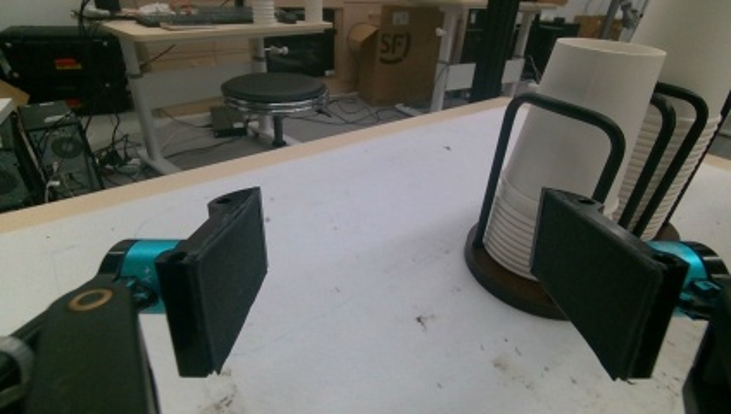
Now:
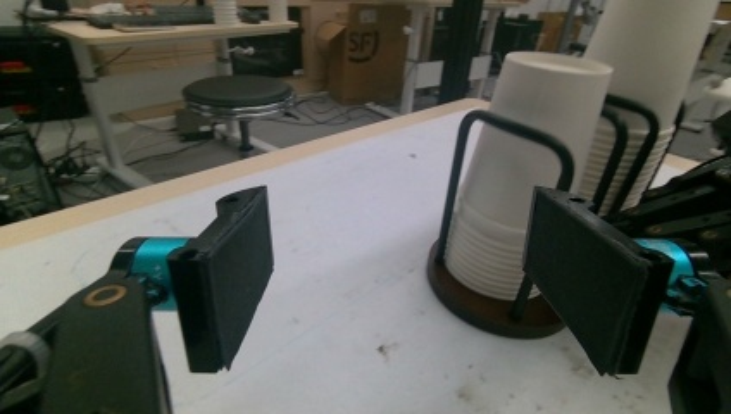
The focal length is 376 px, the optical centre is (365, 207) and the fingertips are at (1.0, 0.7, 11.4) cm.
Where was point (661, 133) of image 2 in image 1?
[708, 121]
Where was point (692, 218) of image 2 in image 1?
out of view
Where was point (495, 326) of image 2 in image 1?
[531, 306]
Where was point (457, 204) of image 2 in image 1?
[500, 188]
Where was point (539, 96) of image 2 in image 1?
[591, 79]
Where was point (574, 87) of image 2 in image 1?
[627, 70]
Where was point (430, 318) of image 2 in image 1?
[466, 295]
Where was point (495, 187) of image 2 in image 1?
[541, 168]
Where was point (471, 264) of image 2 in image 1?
[512, 247]
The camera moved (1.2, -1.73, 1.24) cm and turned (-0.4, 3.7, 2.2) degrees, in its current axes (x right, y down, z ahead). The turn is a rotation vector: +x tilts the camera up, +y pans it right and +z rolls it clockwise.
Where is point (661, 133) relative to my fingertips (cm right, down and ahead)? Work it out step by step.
In image 1: (708, 121)
Lens distortion: small
Corrected for the turn = (708, 121) rotated by (0.4, -3.7, -2.2) degrees = (663, 111)
Parallax in y = 111 − 133 = -22 px
Pixels from centre = 111 − 207 = -96 px
Depth = (focal length × move down − pixels from centre × move ahead) ÷ parallax = (376 × (-1.73) − (-96) × 1.24) ÷ (-22) = (-650.48 − (-119.04)) ÷ (-22) = -531.44 ÷ (-22) = 24.2 cm
Right of the camera ≈ 19.3 cm
Down from the camera ≈ -4.8 cm
Offset = (right, down, depth) − fingertips = (19.3, -4.8, 24.2) − (1.0, 0.7, 11.4) = (18.3, -5.5, 12.8) cm
Between the fingers? no
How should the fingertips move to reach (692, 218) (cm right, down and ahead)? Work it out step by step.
In image 1: out of view, so can't triangulate
Estimated depth ≈ 21.5 cm
Right of the camera ≈ 18.9 cm
Down from the camera ≈ 0.6 cm
Offset = (right, down, depth) − fingertips = (18.9, 0.6, 21.5) − (1.0, 0.7, 11.4) = (17.9, -0.1, 10.1) cm
Between the fingers? no
